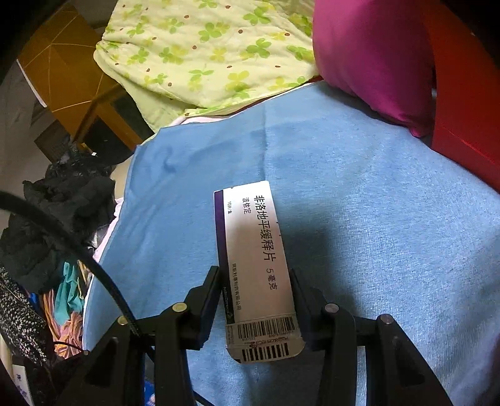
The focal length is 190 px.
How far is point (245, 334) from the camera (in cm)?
8.6
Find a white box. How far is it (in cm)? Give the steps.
Location: (256, 265)
Opposite edges: (222, 281), (287, 266)
Size in the image = sqrt((287 - 222)^2 + (281 - 266)^2) = 67 px
Physical size ≈ 3.9 cm
Distance = focal length * physical size / size in the image = 190 * 3.9 / 67 = 11.1 cm
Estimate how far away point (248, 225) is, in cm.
12.4
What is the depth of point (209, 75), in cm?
56.0
